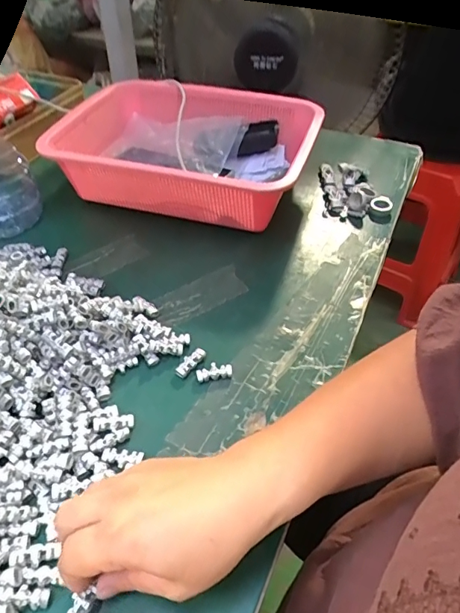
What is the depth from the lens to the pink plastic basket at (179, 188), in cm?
55.7
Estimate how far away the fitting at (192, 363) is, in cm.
38.3
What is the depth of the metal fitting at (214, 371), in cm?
37.7
